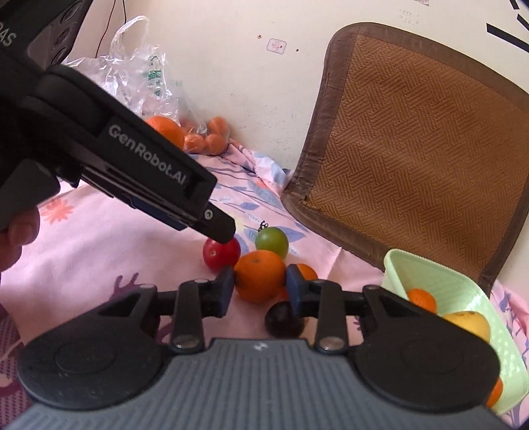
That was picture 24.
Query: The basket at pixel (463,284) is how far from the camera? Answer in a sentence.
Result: From the viewpoint of this photo, the basket at pixel (463,284) is 20.0 cm away.
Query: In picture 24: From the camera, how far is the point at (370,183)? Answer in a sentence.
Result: From the lens, the point at (370,183) is about 33.1 cm away.
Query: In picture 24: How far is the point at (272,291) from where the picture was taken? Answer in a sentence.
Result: Judging by eye, the point at (272,291) is 13.7 cm from the camera.
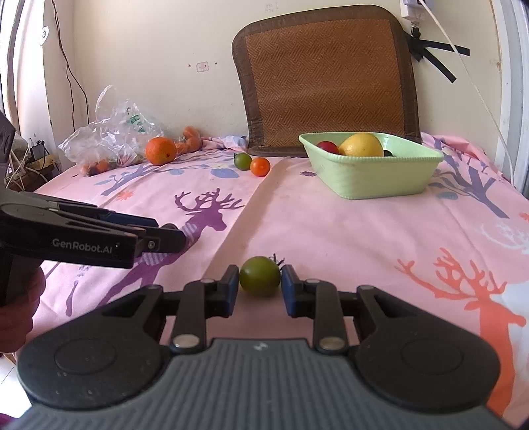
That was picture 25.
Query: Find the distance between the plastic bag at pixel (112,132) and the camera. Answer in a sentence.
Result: The plastic bag at pixel (112,132) appears at a camera distance of 53.9 cm.
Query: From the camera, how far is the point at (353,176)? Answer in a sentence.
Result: Measured from the camera, the point at (353,176) is 24.5 cm away.
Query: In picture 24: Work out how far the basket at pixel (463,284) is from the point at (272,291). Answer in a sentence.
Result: A string stretched from the basket at pixel (463,284) to the point at (272,291) would measure 23.8 cm.
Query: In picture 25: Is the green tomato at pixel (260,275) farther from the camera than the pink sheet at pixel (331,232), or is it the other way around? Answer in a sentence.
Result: Of the green tomato at pixel (260,275) and the pink sheet at pixel (331,232), the one with the larger depth is the pink sheet.
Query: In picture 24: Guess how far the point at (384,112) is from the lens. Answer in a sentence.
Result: Looking through the camera, the point at (384,112) is about 29.2 cm away.
